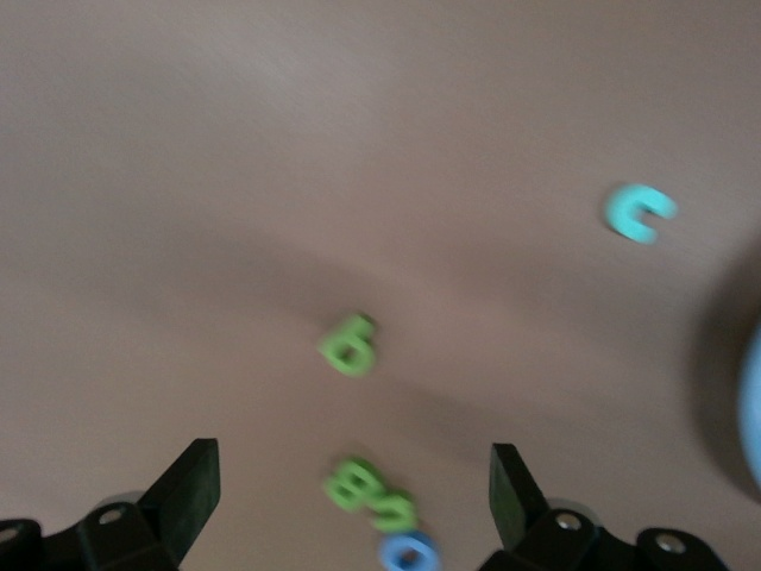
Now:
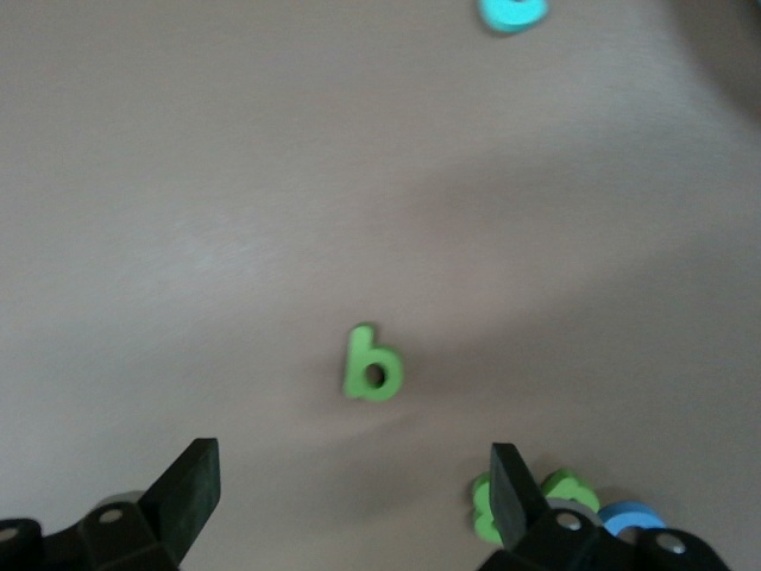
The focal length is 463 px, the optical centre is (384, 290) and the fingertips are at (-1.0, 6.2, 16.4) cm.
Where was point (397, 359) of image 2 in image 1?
[372, 357]
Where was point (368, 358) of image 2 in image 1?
[350, 339]
